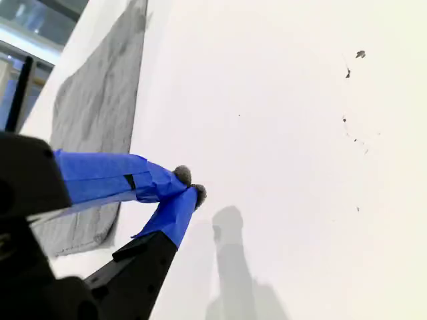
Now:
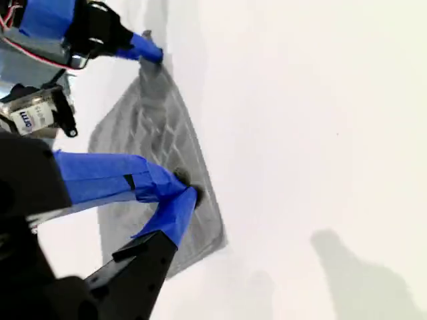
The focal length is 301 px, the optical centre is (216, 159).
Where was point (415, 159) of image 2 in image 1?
[281, 153]
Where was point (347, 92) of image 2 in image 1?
[248, 71]
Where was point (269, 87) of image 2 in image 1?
[191, 59]
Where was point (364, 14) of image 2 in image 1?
out of view
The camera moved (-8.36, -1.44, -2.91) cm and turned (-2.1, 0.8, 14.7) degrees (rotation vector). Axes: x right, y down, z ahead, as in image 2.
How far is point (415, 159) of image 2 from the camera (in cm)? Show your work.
Same point in image 1: (281, 153)
Lens distortion: small
With the camera's turn undone = (281, 153) rotated by (2.1, -0.8, -14.7) degrees = (272, 126)
Shift in x = 272 - 415 = -143 px
Pixels from centre = 272 - 216 = 56 px
Depth = (focal length * move right - pixels from centre * move ahead) / shift = (301 * (-8.36) - 56 * (-2.91)) / (-143) = (-2516.36 - (-162.96)) / (-143) = -2353.4 / (-143) = 16.5 cm
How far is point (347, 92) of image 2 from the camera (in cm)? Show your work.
Same point in image 1: (248, 71)
Lens distortion: small
With the camera's turn undone = (248, 71) rotated by (2.1, -0.8, -14.7) degrees = (219, 54)
Shift in x = 219 - 347 = -128 px
Pixels from centre = 219 - 216 = 3 px
Depth = (focal length * move right - pixels from centre * move ahead) / shift = (301 * (-8.36) - 3 * (-2.91)) / (-128) = (-2516.36 - (-8.73)) / (-128) = -2507.63 / (-128) = 19.6 cm
